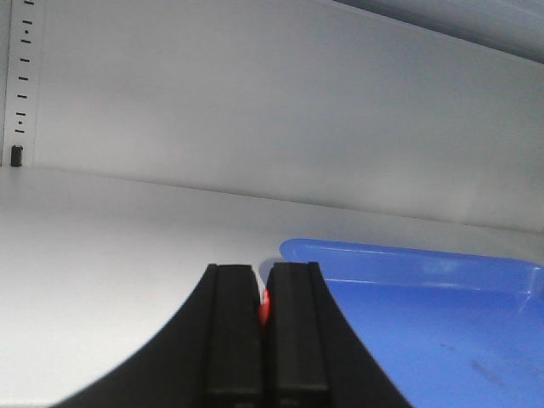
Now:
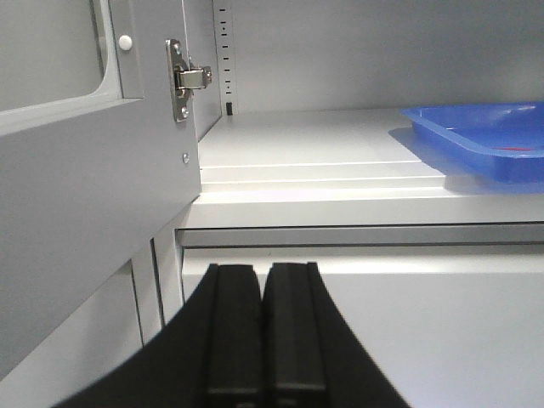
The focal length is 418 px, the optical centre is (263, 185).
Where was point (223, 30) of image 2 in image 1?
[26, 34]
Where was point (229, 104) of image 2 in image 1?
[17, 148]
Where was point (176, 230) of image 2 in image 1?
out of view
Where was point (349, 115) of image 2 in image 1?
[203, 206]
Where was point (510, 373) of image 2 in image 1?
out of view
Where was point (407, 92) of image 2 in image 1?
[278, 179]
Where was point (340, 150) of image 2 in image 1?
hidden
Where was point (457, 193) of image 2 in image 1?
out of view
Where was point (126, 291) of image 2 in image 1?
out of view
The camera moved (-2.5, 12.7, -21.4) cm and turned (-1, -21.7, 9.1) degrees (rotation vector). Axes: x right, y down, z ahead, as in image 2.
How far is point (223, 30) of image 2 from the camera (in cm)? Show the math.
Same point in image 1: (26, 34)
Lens distortion: small
With the camera's turn undone = (26, 34) rotated by (1, 21.7, -9.1) degrees = (186, 69)
Shift in y = 69 − 30 = 39 px
Pixels from centre = 69 − 185 = -116 px
Depth = (focal length × move down − pixels from centre × move ahead) / shift = (418 × 12.7 − (-116) × (-21.4)) / 39 = (5308.6 − 2482.4) / 39 = 2826.2 / 39 = 72.5 cm
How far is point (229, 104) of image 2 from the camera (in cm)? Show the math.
Same point in image 1: (17, 148)
Lens distortion: small
With the camera's turn undone = (17, 148) rotated by (1, 21.7, -9.1) degrees = (195, 169)
Shift in y = 169 − 104 = 65 px
Pixels from centre = 169 − 185 = -16 px
Depth = (focal length × move down − pixels from centre × move ahead) / shift = (418 × 12.7 − (-16) × (-21.4)) / 65 = (5308.6 − 342.4) / 65 = 4966.2 / 65 = 76.4 cm
